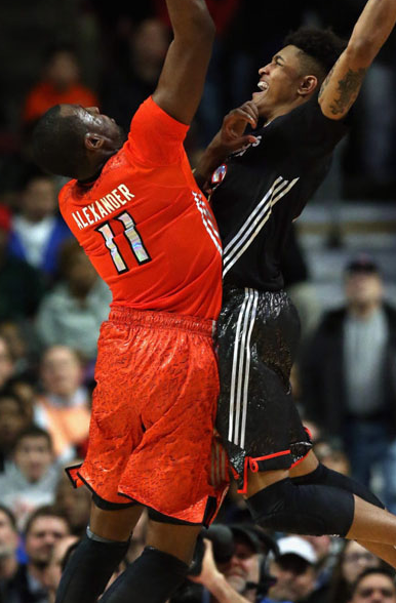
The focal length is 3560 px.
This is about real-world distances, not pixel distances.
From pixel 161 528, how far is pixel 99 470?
327mm

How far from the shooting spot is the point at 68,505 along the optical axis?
62.3 feet

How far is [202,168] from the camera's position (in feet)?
43.5

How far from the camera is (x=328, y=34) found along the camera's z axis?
1305cm

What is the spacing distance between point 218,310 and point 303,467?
2.10 ft

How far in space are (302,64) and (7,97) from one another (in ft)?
72.9

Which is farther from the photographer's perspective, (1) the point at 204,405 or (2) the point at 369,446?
(2) the point at 369,446

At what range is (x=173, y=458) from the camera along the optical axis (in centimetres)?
1236

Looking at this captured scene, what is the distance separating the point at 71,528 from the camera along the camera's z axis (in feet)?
61.8

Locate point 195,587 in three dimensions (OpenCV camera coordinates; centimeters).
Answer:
(-1, 129, 1613)

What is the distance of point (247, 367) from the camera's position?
12.6 m

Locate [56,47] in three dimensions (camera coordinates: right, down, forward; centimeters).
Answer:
(-120, -216, 3035)

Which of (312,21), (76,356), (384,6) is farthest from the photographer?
(312,21)

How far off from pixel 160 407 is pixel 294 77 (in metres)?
1.47

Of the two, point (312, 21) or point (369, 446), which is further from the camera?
point (312, 21)

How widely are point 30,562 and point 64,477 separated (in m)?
1.89

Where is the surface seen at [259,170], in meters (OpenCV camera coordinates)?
(0.22, -0.48, 12.94)

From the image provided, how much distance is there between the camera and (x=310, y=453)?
12833mm

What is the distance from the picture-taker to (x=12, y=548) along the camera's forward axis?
18778 millimetres

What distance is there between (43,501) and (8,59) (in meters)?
14.8

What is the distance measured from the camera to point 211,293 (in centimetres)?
1267

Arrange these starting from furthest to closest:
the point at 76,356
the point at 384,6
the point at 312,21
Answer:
the point at 312,21 > the point at 76,356 > the point at 384,6

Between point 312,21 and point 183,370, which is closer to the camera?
point 183,370
